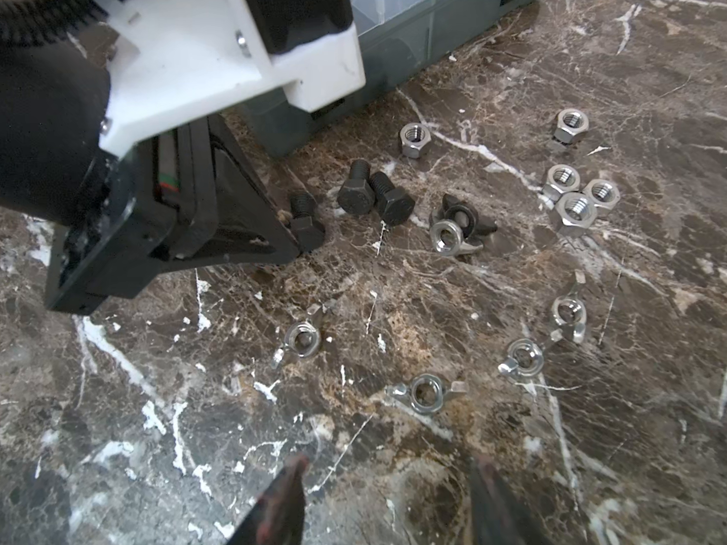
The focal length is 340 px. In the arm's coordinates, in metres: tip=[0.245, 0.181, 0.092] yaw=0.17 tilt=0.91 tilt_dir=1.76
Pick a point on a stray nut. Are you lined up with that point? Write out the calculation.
Stray nut: pixel (574, 214)
Going straight down, the gripper lands at: (390, 472)
Gap right in the image ≈ 0.119 m
Gap up in the image ≈ 0.141 m
Image right, in the arm's axes = (cos(yaw), sin(yaw)) = (cos(0.17), sin(0.17)) = (0.986, 0.169)
Image up, in the arm's axes = (-sin(yaw), cos(yaw)) = (-0.169, 0.986)
Move = gap right × image right + gap up × image up = 0.119 × (0.986, 0.169) + 0.141 × (-0.169, 0.986) = (0.094, 0.159) m
New position = tip + move = (0.245, 0.181) + (0.094, 0.159) = (0.339, 0.340) m
Distance to move = √(0.094² + 0.159²) = 0.185 m
Lined up (within 0.02 m)? 0.185 ≥ 0.02, so no
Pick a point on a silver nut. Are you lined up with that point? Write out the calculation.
Silver nut: pixel (415, 135)
Going straight down, the gripper lands at: (390, 472)
Gap right in the image ≈ 0.017 m
Gap up in the image ≈ 0.205 m
Image right, in the arm's axes = (cos(yaw), sin(yaw)) = (cos(0.17), sin(0.17)) = (0.986, 0.169)
Image up, in the arm's axes = (-sin(yaw), cos(yaw)) = (-0.169, 0.986)
Move = gap right × image right + gap up × image up = 0.017 × (0.986, 0.169) + 0.205 × (-0.169, 0.986) = (-0.018, 0.205) m
New position = tip + move = (0.245, 0.181) + (-0.018, 0.205) = (0.227, 0.386) m
Distance to move = √((-0.018)² + 0.205²) = 0.206 m
Lined up (within 0.02 m)? 0.206 ≥ 0.02, so no
